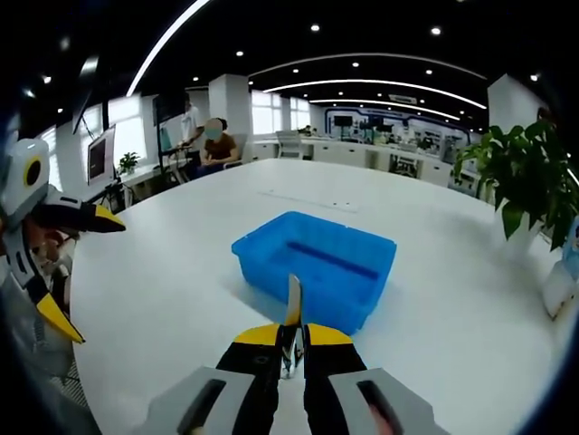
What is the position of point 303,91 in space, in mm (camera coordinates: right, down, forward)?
(324, -4016, 4493)

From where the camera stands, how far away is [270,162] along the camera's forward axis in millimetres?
1008

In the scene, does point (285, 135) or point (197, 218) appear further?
point (285, 135)

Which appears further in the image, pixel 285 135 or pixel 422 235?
pixel 285 135

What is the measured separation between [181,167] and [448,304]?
8.064 ft

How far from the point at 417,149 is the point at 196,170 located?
3.98 m

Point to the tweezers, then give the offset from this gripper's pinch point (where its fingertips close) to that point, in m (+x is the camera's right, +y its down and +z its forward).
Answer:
[292, 313], offset (-0.004, -0.022, -0.039)

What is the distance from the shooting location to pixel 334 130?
4.91m

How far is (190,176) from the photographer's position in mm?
2075

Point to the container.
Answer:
[317, 259]

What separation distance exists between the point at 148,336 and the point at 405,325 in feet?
0.95

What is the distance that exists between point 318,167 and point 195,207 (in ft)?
1.98

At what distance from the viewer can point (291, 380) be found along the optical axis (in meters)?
0.13

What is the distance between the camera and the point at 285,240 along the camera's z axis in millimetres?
296

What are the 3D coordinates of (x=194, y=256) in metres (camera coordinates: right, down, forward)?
(-0.160, 0.043, 0.283)

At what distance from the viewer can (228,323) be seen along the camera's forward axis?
0.592 feet

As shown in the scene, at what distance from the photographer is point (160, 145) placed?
4.703 feet

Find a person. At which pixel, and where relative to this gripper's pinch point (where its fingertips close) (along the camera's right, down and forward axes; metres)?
[213,144], offset (-0.903, -1.047, 1.782)

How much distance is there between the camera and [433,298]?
0.621ft
